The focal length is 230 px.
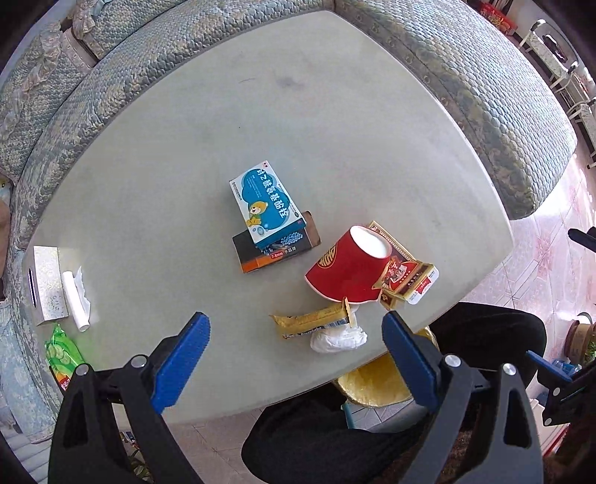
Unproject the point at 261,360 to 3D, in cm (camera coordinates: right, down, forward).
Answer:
(-5.0, 16.2, 30.7)

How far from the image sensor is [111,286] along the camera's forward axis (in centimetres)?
33.5

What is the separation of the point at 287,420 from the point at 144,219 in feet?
1.607

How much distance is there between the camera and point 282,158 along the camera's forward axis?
0.316 meters

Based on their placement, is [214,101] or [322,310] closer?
[322,310]

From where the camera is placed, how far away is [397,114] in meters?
0.304

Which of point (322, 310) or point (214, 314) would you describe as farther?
point (214, 314)

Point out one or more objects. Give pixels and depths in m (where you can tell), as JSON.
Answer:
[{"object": "silver tissue box", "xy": [44, 283]}, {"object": "yellow wrapper", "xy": [311, 321], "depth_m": 0.263}, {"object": "black box", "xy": [275, 249], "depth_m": 0.283}, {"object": "crumpled white tissue", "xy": [337, 340], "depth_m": 0.264}, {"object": "red-gold packet", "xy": [406, 277], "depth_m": 0.263}, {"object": "patterned sofa", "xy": [465, 75]}]

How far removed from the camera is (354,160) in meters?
0.307

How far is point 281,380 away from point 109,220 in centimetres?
43.3

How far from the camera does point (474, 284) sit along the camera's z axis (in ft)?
0.934

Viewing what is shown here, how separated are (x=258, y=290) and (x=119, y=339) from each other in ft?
1.058

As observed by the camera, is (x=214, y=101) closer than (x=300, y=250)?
No

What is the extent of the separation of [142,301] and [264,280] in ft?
0.746

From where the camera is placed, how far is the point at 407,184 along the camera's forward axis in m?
0.299

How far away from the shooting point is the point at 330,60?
31.7 cm

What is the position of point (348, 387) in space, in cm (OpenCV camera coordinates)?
(13.0, 33.3, 47.8)

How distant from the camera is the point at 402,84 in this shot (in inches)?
11.99
